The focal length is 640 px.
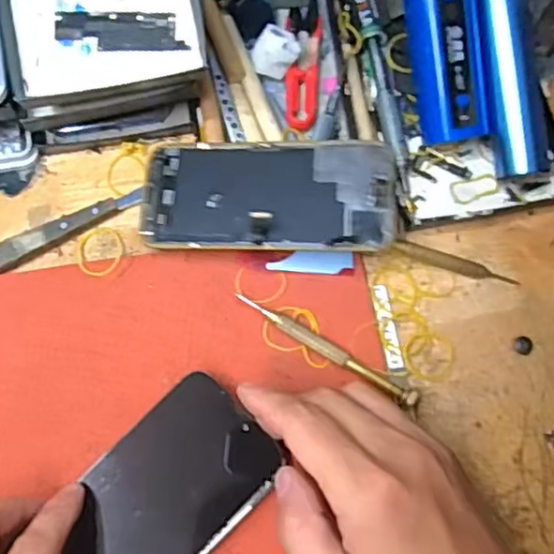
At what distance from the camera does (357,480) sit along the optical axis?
0.842ft

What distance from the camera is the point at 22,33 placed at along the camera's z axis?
1.120 feet

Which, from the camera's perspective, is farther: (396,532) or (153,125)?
(153,125)

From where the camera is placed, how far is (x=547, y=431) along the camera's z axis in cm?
36.2

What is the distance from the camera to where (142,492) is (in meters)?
0.33

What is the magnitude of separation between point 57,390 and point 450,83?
28.0 centimetres

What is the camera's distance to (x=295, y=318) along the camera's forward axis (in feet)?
1.20

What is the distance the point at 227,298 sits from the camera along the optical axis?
0.37 m

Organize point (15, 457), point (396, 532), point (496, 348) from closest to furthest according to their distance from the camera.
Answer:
1. point (396, 532)
2. point (15, 457)
3. point (496, 348)

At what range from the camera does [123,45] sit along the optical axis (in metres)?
0.35

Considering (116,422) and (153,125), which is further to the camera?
(153,125)

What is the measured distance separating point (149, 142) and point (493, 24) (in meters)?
0.21

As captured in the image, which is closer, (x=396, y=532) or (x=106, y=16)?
(x=396, y=532)

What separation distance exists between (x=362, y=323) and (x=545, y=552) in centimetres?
15.0

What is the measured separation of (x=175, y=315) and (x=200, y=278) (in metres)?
0.03

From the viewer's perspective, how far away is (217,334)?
364 mm

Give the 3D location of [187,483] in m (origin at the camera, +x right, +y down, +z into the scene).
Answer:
(-0.046, 0.107, 0.330)

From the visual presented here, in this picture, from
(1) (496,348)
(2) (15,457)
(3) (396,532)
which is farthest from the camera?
(1) (496,348)

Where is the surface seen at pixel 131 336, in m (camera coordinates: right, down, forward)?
(-0.083, 0.034, 0.361)

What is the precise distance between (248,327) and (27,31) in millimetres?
204

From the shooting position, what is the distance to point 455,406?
1.196ft

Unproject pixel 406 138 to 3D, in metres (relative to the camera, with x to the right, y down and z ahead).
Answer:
(0.079, -0.086, 0.403)

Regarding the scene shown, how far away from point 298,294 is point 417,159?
114 mm
